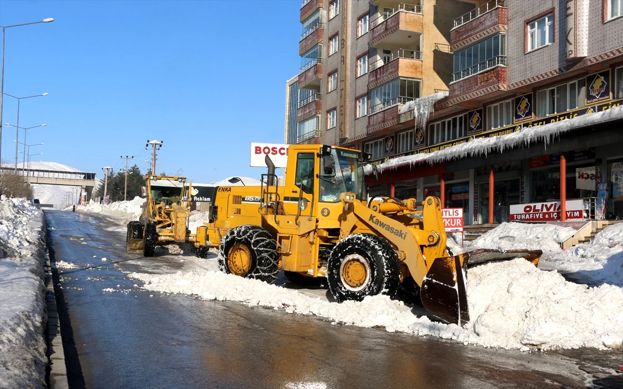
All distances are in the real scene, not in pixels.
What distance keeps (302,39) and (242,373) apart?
44.7m

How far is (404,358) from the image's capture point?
710cm

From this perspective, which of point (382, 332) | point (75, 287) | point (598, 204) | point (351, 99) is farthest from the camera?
point (351, 99)

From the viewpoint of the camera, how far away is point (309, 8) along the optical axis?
4791 centimetres

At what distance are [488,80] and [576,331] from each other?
21707 millimetres

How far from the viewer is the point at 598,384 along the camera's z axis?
618 centimetres

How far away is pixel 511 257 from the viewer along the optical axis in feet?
33.0

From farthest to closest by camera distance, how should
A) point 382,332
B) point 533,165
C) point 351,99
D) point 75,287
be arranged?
point 351,99, point 533,165, point 75,287, point 382,332

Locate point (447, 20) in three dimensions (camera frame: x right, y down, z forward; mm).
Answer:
(7900, -10082, 35062)

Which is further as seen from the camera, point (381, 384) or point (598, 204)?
point (598, 204)

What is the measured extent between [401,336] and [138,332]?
3609 mm

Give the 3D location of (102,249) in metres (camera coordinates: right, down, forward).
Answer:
(-8.23, 2.17, 23.81)

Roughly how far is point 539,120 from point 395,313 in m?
19.4

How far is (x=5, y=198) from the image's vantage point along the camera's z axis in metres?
39.4

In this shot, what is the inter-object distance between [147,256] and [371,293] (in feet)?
43.8

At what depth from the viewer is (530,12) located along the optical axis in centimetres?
2619

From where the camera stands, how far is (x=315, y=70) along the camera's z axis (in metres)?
45.7

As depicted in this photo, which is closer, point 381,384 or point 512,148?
point 381,384

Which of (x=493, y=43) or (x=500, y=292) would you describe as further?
(x=493, y=43)

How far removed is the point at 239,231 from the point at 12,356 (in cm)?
795

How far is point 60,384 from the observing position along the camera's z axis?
555cm

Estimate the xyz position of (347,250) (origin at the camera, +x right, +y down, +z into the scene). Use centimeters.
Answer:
(63, 97, 1053)

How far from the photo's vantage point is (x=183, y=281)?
12.7 m
